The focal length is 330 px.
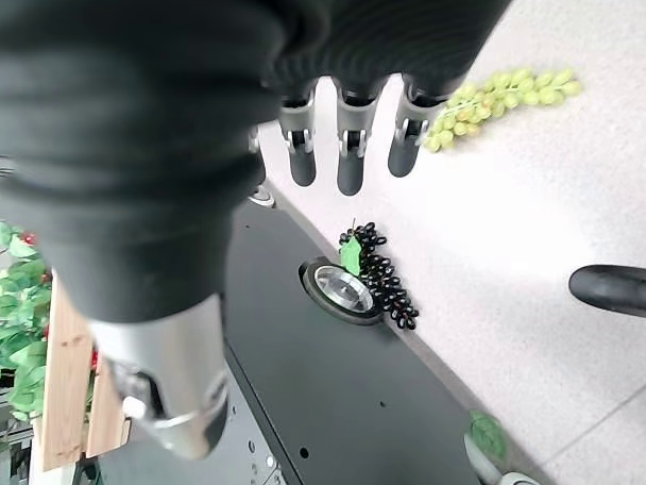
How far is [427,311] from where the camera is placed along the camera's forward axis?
71.9cm

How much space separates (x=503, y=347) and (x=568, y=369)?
97mm

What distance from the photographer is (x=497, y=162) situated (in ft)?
2.074

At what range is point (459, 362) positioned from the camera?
0.666 m

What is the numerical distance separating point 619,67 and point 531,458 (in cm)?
62.6

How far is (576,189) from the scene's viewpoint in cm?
54.8

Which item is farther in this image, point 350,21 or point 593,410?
point 593,410

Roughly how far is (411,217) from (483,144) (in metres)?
0.196

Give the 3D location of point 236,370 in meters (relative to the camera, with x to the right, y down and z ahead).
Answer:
(-0.104, 0.154, 0.394)

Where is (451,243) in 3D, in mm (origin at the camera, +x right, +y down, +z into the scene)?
(257, 2, 689)

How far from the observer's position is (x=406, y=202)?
2.530 ft

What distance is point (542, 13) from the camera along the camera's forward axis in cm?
59.0

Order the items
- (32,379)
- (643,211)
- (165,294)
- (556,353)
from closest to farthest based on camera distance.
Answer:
(165,294) < (643,211) < (556,353) < (32,379)

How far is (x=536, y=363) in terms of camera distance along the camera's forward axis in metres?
0.574

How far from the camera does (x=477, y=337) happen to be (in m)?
0.643

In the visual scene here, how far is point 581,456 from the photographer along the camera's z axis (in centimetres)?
52.0

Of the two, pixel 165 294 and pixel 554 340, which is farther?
pixel 554 340

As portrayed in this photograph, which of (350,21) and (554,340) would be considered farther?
(554,340)

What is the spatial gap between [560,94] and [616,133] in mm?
102

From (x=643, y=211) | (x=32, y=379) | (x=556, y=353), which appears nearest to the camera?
(x=643, y=211)

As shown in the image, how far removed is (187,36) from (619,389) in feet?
2.229

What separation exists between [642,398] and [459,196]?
412 millimetres

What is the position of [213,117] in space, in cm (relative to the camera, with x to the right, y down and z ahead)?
(-1.7, -2.0, 5.3)
